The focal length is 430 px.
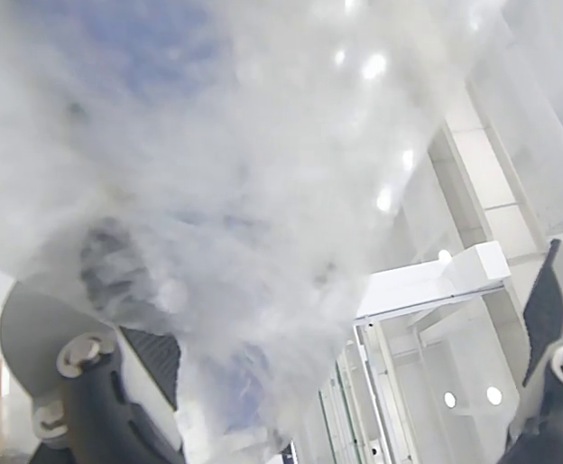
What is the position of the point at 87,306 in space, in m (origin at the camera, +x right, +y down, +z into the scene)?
(-0.039, 0.015, 0.091)

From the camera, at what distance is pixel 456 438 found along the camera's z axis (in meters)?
5.551

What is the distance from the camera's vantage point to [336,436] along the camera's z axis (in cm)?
654.4

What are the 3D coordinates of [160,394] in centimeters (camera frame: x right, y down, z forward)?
(-2.5, 3.4, 9.4)

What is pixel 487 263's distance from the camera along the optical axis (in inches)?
178.82

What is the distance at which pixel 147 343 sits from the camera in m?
0.100

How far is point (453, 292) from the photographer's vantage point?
4931 millimetres

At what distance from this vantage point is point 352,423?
6.532 m

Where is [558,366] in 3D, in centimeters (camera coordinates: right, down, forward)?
(5.1, 2.5, 7.5)

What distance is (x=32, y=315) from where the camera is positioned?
0.092 metres

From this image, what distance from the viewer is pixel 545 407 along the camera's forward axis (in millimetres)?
71

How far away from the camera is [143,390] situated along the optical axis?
8.8cm
